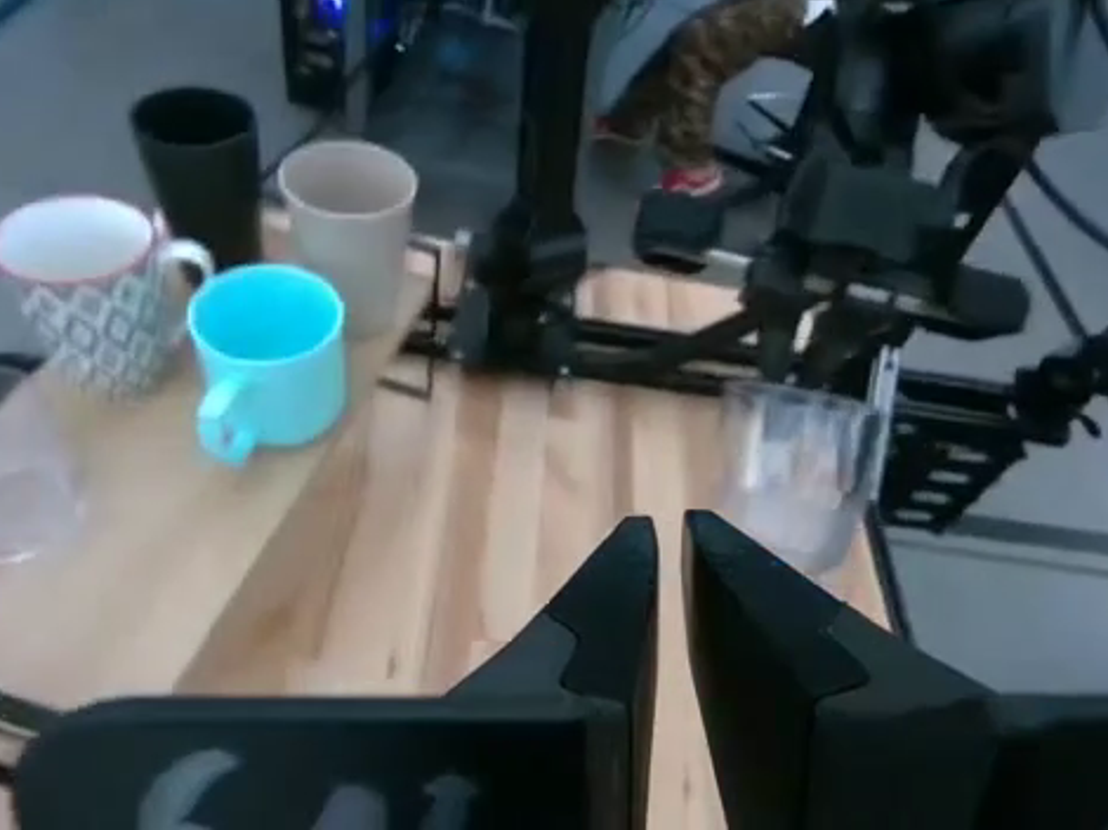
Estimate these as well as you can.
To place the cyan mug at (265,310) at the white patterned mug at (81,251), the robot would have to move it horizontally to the left in the image.
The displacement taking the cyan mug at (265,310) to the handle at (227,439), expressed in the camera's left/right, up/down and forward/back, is 0 centimetres to the left, 8 centimetres down and 4 centimetres back.
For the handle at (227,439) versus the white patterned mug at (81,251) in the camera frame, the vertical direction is down.
